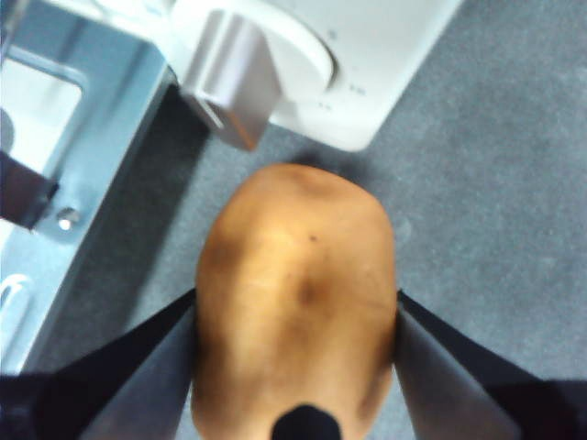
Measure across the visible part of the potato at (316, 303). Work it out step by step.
True span ≈ 5.4 cm
Edge pixels: (196, 300), (395, 306)
Span in the image = √((395 − 196)² + (306 − 300)²) = 199 px
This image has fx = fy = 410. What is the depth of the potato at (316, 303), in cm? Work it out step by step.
Depth = focal length × true span / span in the image = 410 × 5.4 / 199 = 11.1 cm
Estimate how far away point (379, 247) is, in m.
0.112
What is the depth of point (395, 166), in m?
0.165
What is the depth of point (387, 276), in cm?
11.2
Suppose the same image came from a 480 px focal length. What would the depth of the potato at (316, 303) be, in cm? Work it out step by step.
Depth = focal length × true span / span in the image = 480 × 5.4 / 199 = 13.0 cm
